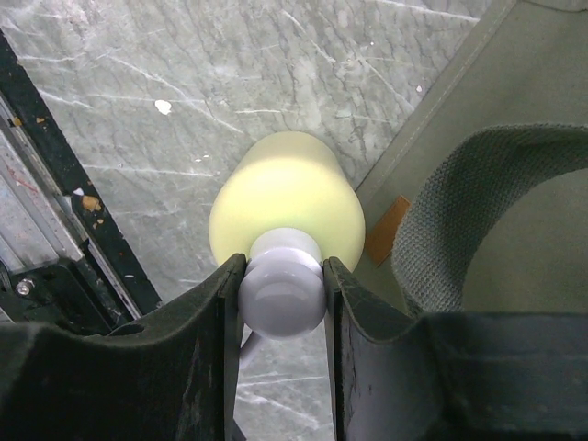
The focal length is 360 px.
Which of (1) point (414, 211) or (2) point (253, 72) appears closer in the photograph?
(1) point (414, 211)

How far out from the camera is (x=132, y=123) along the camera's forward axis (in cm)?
25.0

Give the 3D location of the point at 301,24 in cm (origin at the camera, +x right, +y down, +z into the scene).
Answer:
(0.1, -12.6, 23.3)

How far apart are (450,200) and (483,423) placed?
12.4cm

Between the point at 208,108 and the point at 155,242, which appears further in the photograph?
the point at 155,242

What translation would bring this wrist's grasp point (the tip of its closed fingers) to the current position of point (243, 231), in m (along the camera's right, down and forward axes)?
(-0.023, -0.011, 0.014)

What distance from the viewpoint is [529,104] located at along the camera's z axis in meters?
0.188

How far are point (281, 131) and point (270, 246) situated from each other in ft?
0.474

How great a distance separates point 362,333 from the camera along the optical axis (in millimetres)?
66

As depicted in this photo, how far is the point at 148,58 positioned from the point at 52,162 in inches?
4.52

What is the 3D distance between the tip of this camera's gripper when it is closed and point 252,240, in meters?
0.024

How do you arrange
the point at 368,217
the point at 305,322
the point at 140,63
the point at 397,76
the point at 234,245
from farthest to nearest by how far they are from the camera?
the point at 368,217
the point at 397,76
the point at 140,63
the point at 234,245
the point at 305,322

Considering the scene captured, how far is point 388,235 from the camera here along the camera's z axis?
0.256 m

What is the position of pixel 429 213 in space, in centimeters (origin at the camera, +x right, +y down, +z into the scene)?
(5.1, -0.2, 14.3)

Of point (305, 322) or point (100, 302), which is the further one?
point (100, 302)

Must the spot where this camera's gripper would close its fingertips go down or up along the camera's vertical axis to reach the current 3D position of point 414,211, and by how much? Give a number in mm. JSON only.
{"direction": "up", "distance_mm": 19}

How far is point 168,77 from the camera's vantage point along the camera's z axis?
0.239 metres

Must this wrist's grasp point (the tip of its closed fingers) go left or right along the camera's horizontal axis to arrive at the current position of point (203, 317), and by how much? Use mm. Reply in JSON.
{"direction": "left", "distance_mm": 20}

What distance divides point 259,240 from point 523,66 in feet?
0.603

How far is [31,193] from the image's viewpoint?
264mm

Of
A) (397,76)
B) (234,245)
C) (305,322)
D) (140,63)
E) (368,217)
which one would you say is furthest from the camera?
(368,217)

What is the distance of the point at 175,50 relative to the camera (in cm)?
23.2

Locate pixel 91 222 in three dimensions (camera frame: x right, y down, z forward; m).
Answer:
(-0.174, 0.004, 0.298)

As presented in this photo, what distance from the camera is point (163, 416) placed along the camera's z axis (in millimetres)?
65

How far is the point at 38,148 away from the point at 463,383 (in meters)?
0.319

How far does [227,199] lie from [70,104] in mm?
158

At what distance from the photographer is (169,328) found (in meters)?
0.075
